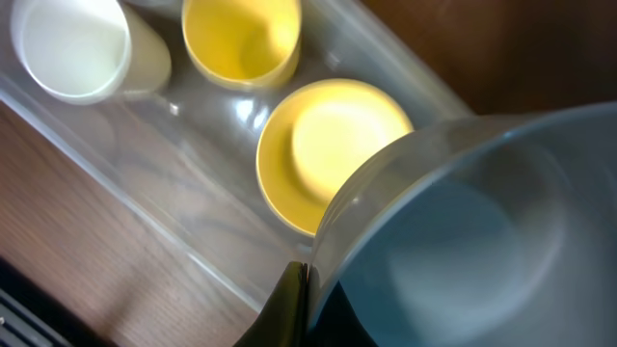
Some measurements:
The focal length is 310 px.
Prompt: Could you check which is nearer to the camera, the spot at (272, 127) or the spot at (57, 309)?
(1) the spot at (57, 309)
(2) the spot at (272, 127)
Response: 2

